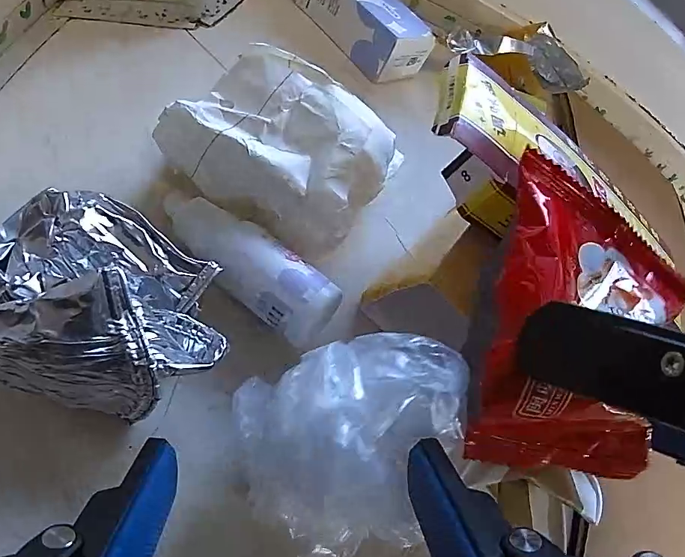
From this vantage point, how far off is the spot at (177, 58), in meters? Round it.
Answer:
0.21 meters
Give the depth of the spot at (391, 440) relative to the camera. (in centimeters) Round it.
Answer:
11 centimeters
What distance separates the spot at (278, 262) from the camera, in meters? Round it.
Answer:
0.15 meters
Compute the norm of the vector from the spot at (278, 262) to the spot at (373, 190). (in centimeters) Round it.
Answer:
4 centimeters
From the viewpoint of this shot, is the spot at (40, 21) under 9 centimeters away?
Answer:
no
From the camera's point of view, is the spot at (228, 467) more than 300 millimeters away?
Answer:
no
